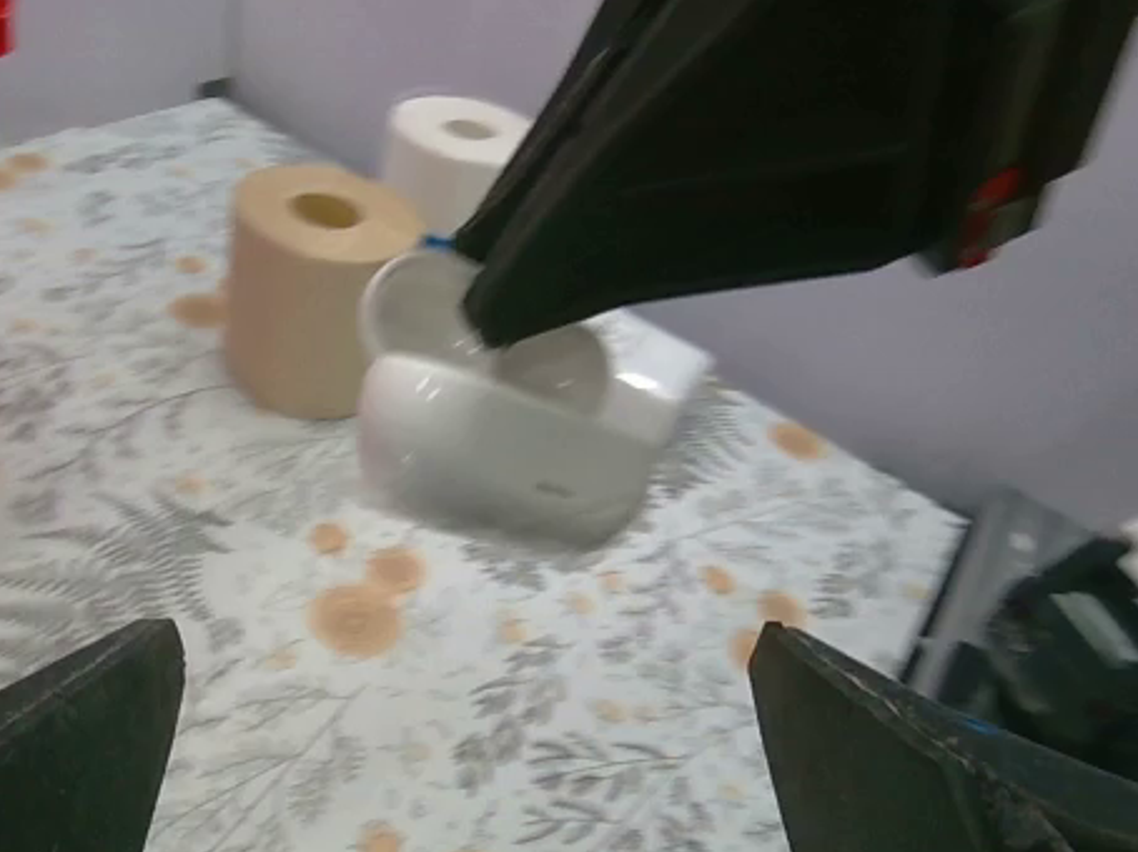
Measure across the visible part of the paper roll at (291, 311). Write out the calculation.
Physical size ≈ 14.3 cm
Edges: (256, 403), (345, 171)
Apparent size = √((345 - 256)² + (403 - 171)²) = 248 px
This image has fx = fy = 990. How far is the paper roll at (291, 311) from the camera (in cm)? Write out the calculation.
Depth = focal length · physical size / apparent size = 990 · 14.3 / 248 = 57.1 cm
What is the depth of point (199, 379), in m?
0.58
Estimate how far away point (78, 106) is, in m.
0.78
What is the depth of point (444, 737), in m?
0.44
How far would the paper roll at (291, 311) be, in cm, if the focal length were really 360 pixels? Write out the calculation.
Depth = focal length · physical size / apparent size = 360 · 14.3 / 248 = 20.8 cm
